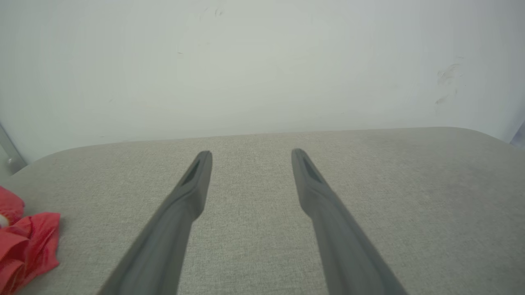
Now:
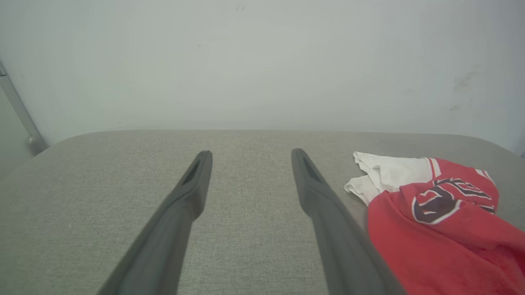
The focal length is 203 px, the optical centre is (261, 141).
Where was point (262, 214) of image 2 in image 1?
[246, 221]
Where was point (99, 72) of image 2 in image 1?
[78, 86]
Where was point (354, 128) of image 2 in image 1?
[342, 127]
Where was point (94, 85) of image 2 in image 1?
[73, 100]
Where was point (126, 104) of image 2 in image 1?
[108, 117]
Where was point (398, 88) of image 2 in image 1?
[383, 85]
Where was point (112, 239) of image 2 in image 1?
[84, 261]
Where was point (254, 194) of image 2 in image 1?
[238, 201]
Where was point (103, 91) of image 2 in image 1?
[83, 106]
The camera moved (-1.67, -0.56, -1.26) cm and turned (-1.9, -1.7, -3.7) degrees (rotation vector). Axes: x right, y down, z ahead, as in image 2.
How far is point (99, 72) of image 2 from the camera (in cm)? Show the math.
Match in image 1: (78, 86)
Lens distortion: too large to triangulate
Depth ≈ 53.2 cm
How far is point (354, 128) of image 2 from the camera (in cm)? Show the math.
Match in image 1: (342, 127)
Lens distortion: small
Corrected for the turn = (342, 127) rotated by (1.9, 1.7, 3.7) degrees = (350, 126)
Shift in x = 350 − 354 = -4 px, too small to triangulate
Depth ≈ 67.2 cm
